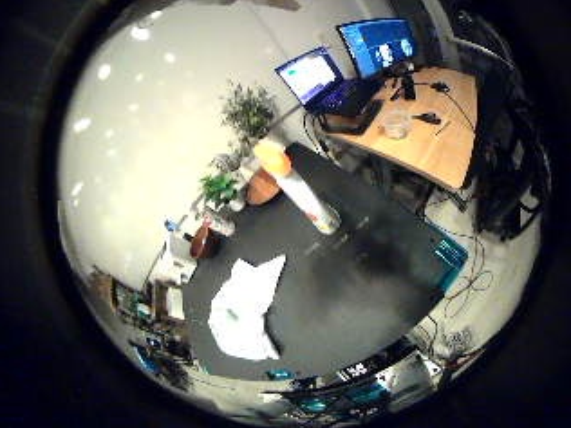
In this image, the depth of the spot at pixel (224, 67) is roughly 38 cm.
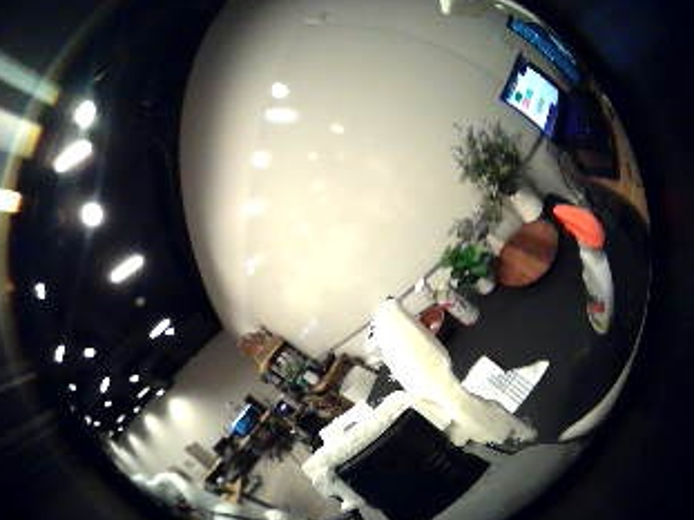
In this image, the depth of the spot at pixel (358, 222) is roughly 89 cm.
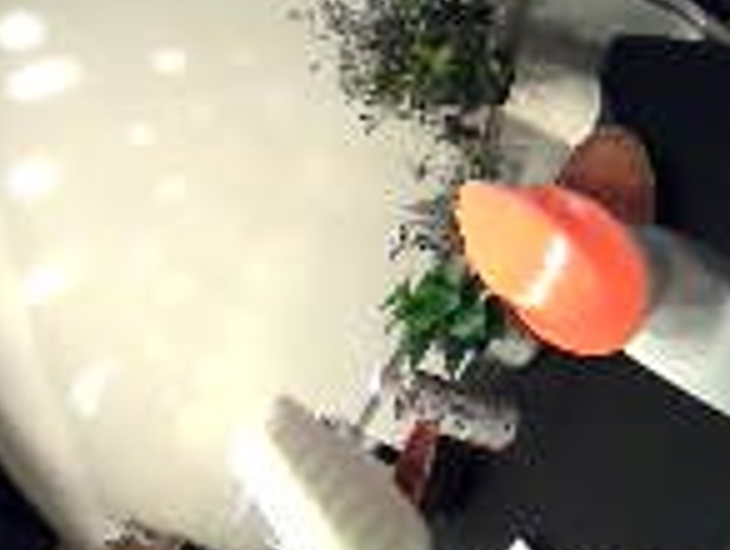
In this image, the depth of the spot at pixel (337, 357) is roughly 95 cm.
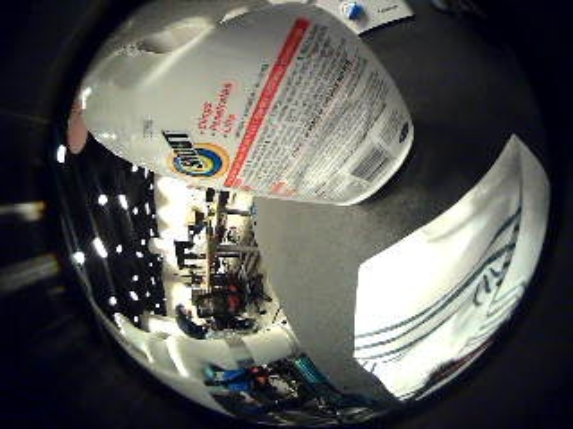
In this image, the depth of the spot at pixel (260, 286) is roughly 169 cm.
